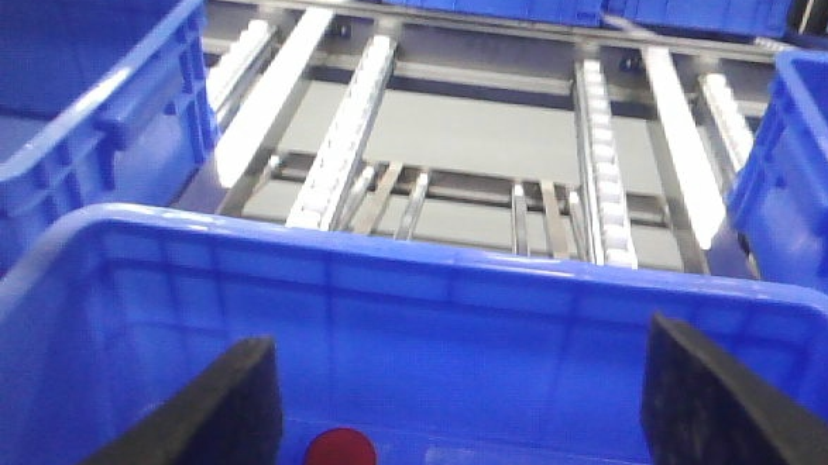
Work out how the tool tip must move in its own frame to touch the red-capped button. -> 6 centimetres left / 19 centimetres down / 20 centimetres forward
